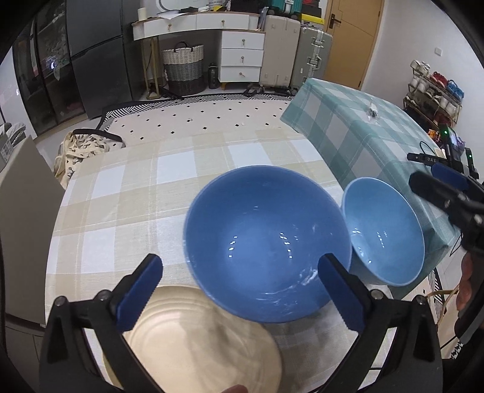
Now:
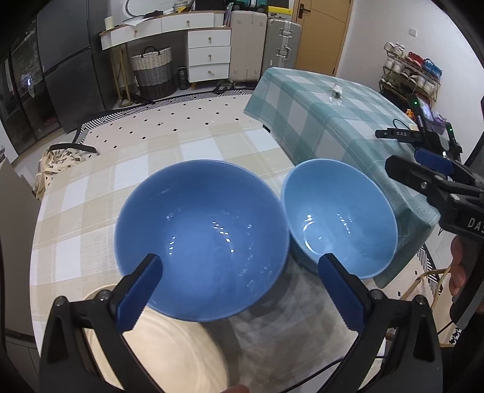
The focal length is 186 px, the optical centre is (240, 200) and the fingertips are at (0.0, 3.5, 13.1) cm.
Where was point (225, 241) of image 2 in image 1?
[284, 247]
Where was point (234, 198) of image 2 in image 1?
[297, 206]
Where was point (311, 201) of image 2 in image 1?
[355, 215]
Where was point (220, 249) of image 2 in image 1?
[279, 255]
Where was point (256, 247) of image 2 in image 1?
[315, 255]
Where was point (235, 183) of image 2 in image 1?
[301, 192]
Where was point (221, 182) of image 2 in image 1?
[287, 190]
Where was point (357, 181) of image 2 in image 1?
[394, 201]
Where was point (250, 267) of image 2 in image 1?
[308, 274]
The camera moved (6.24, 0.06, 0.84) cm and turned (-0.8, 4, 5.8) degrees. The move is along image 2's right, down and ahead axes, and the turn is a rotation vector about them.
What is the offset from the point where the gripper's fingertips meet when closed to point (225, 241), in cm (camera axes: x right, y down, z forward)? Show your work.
Match in image 1: (284, 247)
Lens distortion: small
Without the rotation = (284, 247) rotated by (0.8, -4, -5.8) degrees = (275, 240)
Disparity in x = 275 - 225 = 50 px
Pixels from centre = 275 - 240 = 35 px
Depth = (focal length * move right - pixels from centre * move ahead) / disparity = (186 * 6.24 - 35 * 0.84) / 50 = (1160.64 - 29.4) / 50 = 1131.24 / 50 = 22.6 cm
Right of the camera = (x - centre x) * depth / focal length = (225 - 240) * 22.6 / 186 = -1.8 cm
Down from the camera = (y - centre y) * depth / focal length = (241 - 200) * 22.6 / 186 = 5.0 cm
From the fingertips = (right, down, depth) - fingertips = (-1.8, 5.0, 22.6) - (0.0, 3.5, 13.1) = (-1.8, 1.5, 9.5) cm
Between the fingers? no
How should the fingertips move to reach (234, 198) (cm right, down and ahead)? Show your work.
Match in image 1: (297, 206)
Lens distortion: small
Without the rotation = (297, 206) rotated by (0.8, -4, -5.8) degrees = (283, 198)
Disparity in x = 283 - 234 = 49 px
Pixels from centre = 283 - 240 = 43 px
Depth = (focal length * move right - pixels from centre * move ahead) / disparity = (186 * 6.24 - 43 * 0.84) / 49 = (1160.64 - 36.12) / 49 = 1124.52 / 49 = 22.9 cm
Right of the camera = (x - centre x) * depth / focal length = (234 - 240) * 22.9 / 186 = -0.7 cm
Down from the camera = (y - centre y) * depth / focal length = (198 - 200) * 22.9 / 186 = -0.2 cm
From the fingertips = (right, down, depth) - fingertips = (-0.7, -0.2, 22.9) - (0.0, 3.5, 13.1) = (-0.7, -3.7, 9.8) cm
Between the fingers? no
